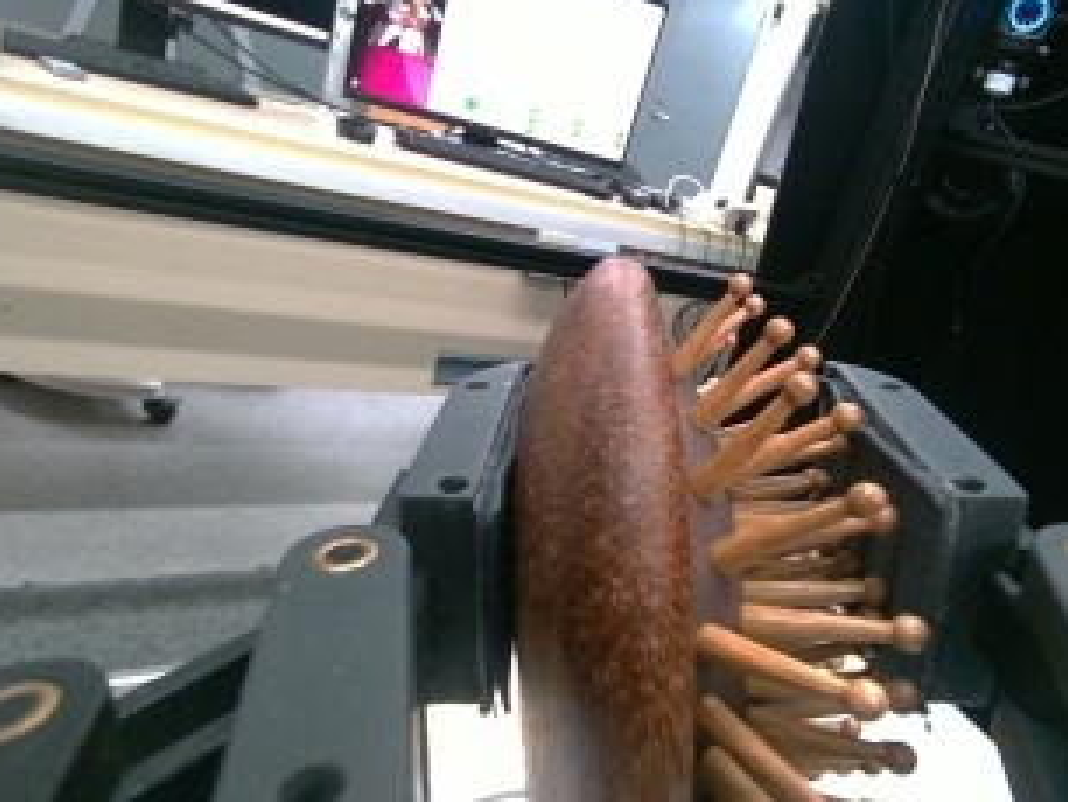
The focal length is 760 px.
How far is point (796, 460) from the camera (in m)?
0.119
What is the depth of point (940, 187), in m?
1.291
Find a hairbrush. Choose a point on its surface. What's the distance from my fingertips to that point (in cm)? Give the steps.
Where the fingertips would meet: at (664, 432), depth ≈ 11.4 cm
Hairbrush: at (611, 555), depth ≈ 7.5 cm
Forward = object depth - fingertip depth = 7.5 - 11.4 = -3.9 cm
Right of the fingertips ≈ -0.9 cm
Down from the fingertips ≈ 1.0 cm
Distance = sqrt(forward^2 + right^2 + down^2) = sqrt((-3.9)^2 + (-0.9)^2 + 1.0^2) = 4.1 cm
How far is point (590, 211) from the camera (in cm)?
137.5
